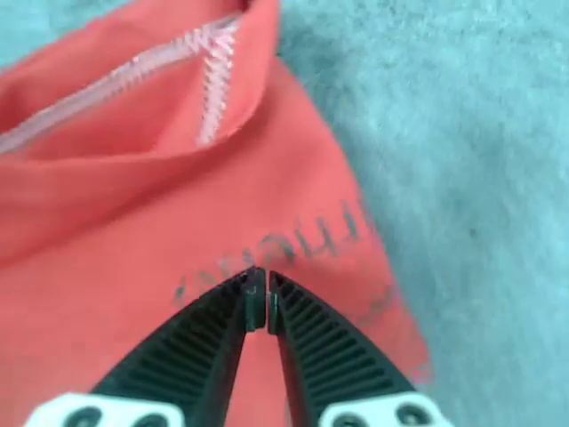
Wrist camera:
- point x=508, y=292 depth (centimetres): 17.9
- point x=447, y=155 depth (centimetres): 16.4
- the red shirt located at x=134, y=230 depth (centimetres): 13.5
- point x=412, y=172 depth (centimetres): 16.3
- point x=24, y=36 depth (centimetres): 13.6
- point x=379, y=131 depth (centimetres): 15.8
